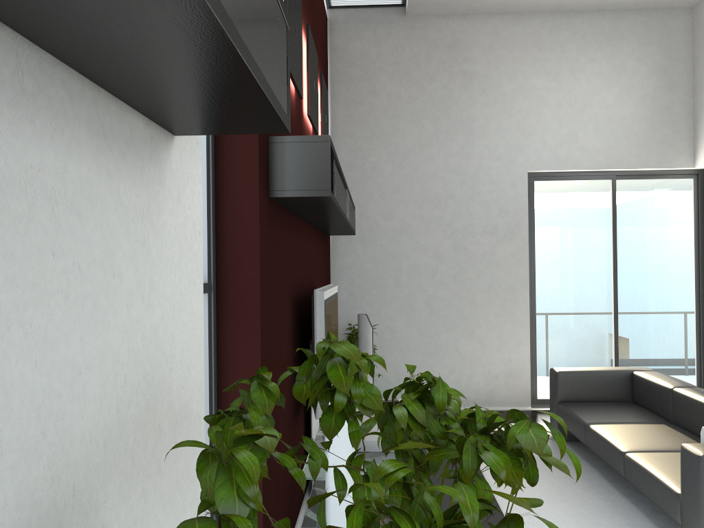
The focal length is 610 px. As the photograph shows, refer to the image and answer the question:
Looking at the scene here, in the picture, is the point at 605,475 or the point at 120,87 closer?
the point at 120,87

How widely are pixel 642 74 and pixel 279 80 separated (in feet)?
21.8

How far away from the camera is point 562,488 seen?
4.43 metres

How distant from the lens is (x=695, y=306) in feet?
22.8

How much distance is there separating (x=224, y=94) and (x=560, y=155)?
6303mm

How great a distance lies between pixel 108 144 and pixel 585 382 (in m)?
5.24

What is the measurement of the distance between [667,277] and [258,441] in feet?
23.2

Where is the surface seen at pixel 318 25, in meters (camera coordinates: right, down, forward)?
(-0.32, -2.30, 5.86)

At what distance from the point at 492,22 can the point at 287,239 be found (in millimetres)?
4651

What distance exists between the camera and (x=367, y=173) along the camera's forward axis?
697 cm

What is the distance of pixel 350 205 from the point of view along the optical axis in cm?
535

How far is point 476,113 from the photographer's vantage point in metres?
6.93

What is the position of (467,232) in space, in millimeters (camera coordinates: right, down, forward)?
(1308, -355, 6924)

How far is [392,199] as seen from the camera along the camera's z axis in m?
6.96

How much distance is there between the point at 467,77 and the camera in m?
6.94

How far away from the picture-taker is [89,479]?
3.61 ft

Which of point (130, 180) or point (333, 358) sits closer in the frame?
point (333, 358)

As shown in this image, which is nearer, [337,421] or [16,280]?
[16,280]

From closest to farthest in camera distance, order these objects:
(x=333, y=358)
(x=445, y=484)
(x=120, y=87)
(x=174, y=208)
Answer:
(x=333, y=358)
(x=120, y=87)
(x=174, y=208)
(x=445, y=484)

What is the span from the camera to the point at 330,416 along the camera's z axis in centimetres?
115

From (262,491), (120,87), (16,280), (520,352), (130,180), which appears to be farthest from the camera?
(520,352)

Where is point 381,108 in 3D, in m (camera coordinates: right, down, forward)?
(0.33, -1.78, 6.97)

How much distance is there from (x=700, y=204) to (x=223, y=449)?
24.4 feet
